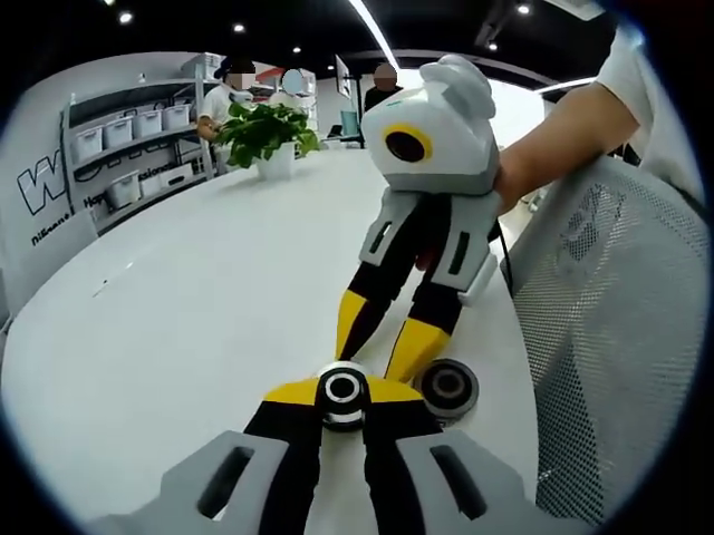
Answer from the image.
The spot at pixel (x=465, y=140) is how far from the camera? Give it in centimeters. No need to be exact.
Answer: 10
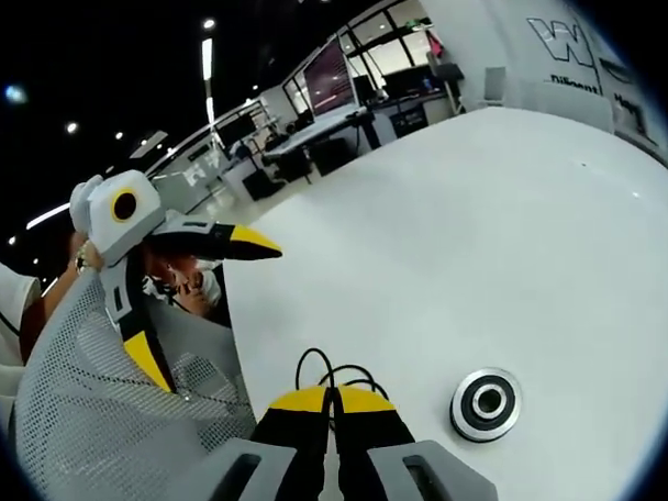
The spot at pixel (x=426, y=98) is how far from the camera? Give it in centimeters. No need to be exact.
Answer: 170
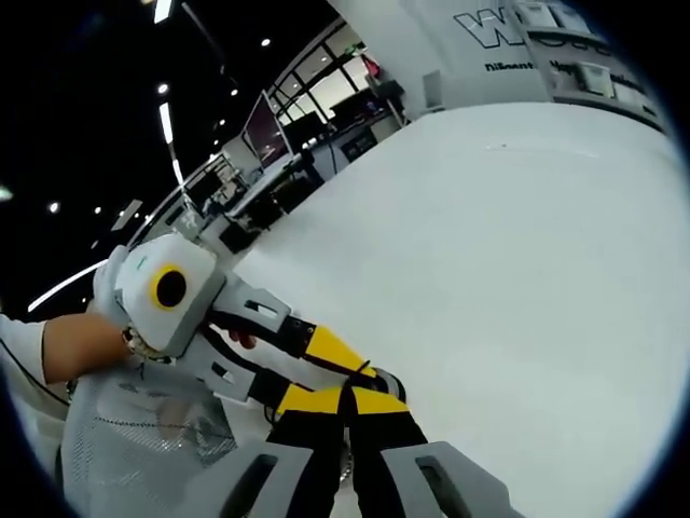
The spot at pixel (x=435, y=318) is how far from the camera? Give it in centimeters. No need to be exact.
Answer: 17
